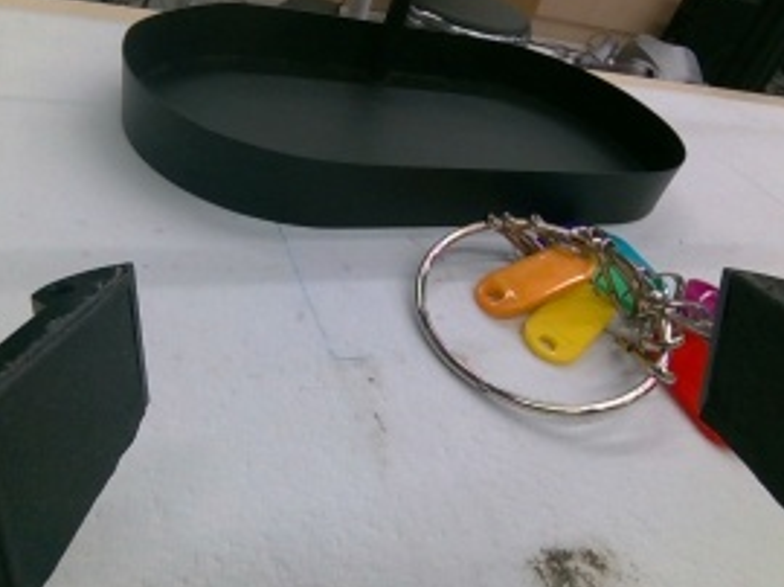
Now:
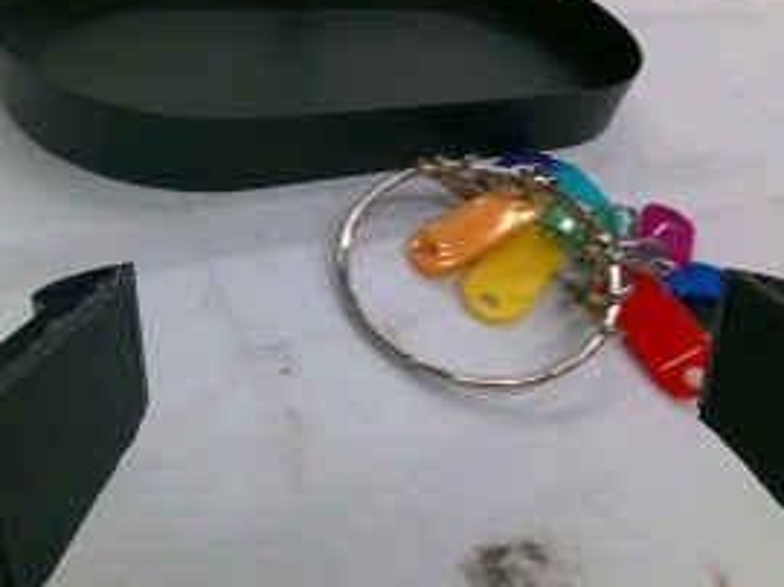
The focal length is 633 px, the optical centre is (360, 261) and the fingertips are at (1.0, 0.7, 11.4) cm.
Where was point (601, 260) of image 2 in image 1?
[653, 314]
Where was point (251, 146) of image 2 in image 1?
[345, 188]
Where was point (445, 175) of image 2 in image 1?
[511, 232]
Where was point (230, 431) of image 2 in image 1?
[323, 423]
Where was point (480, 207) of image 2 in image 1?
[542, 262]
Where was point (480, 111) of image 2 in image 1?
[536, 185]
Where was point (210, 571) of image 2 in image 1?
[307, 534]
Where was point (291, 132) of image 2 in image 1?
[381, 179]
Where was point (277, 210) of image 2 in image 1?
[361, 247]
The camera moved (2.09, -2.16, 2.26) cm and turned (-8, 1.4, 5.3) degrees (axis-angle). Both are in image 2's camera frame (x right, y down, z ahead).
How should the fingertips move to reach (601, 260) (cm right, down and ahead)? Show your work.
Match in image 1: (653, 314)
Lens distortion: small
With the camera's turn undone = (653, 314) rotated by (8, -1.4, -5.3) degrees = (634, 199)
Shift in y = 199 - 260 = -61 px
Pixels from centre = 199 - 261 = -62 px
Depth = (focal length × move down - pixels from centre × move ahead) / shift = (633 × (-2.16) - (-62) × 2.26) / (-61) = (-1367.28 - (-140.12)) / (-61) = -1227.16 / (-61) = 20.1 cm
Right of the camera = (x - centre x) × depth / focal length = (601 - 360) × 20.1 / 633 = 7.7 cm
Down from the camera = (y - centre y) × depth / focal length = (260 - 261) × 20.1 / 633 = 0.0 cm
From the fingertips = (right, down, depth) - fingertips = (7.7, 0.0, 20.1) - (1.0, 0.7, 11.4) = (6.7, -0.7, 8.7) cm
Would closing now pinch that exact spot? no
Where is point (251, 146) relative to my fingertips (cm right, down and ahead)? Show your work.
Match in image 1: (345, 188)
Lens distortion: small
With the camera's turn undone = (345, 188) rotated by (8, -1.4, -5.3) degrees = (318, 99)
Shift in x = 318 - 251 = 67 px
Pixels from centre = 318 - 360 = -42 px
Depth = (focal length × move right - pixels from centre × move ahead) / shift = (633 × 2.09 - (-42) × 2.26) / 67 = (1322.97 - (-94.92)) / 67 = 1417.89 / 67 = 21.2 cm
Right of the camera = (x - centre x) × depth / focal length = (251 - 360) × 21.2 / 633 = -3.7 cm
Down from the camera = (y - centre y) × depth / focal length = (146 - 261) × 21.2 / 633 = -3.9 cm
From the fingertips = (right, down, depth) - fingertips = (-3.7, -3.9, 21.2) - (1.0, 0.7, 11.4) = (-4.7, -4.6, 9.8) cm
Would closing now pinch that exact spot? no
